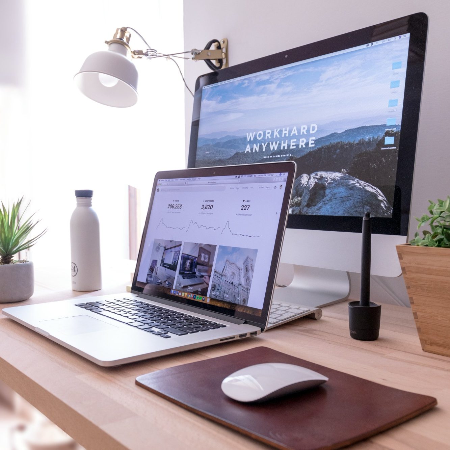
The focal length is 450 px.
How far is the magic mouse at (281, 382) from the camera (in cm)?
41.7
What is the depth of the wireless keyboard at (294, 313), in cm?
76.6
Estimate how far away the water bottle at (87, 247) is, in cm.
102.4
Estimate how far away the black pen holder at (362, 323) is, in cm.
65.1
